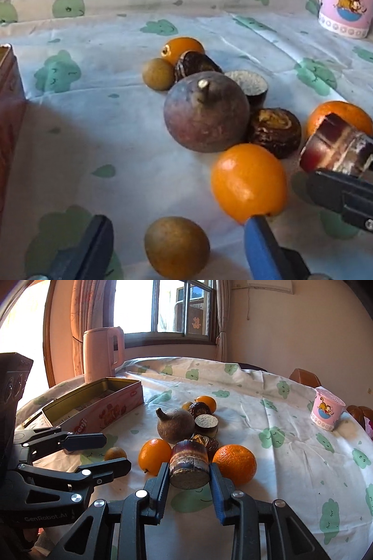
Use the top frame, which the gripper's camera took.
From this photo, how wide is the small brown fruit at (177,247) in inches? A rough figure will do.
1 inch
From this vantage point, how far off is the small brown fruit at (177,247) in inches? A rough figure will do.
4 inches
